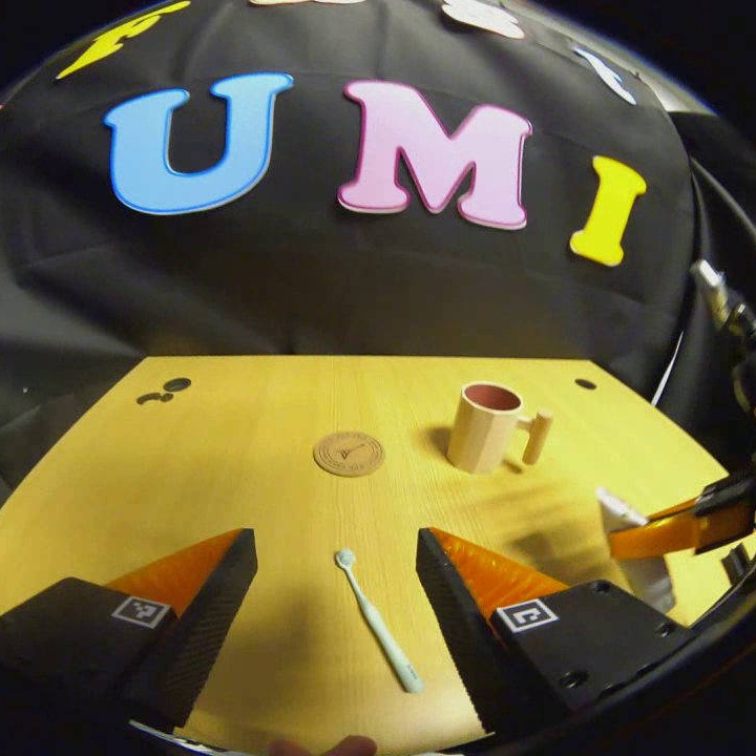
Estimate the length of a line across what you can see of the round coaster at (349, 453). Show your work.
True span ≈ 9.1 cm
Edges: (314, 454), (383, 454)
Span in the image = 383 - 314 = 69 px
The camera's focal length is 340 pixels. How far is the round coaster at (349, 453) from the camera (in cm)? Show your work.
Distance from the camera = focal length × true span / span in the image = 340 × 9.1 / 69 = 44.8 cm
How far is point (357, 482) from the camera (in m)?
0.386
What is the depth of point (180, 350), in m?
0.653
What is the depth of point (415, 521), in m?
0.328
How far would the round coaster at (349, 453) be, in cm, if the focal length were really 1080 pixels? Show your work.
Distance from the camera = focal length × true span / span in the image = 1080 × 9.1 / 69 = 142.4 cm
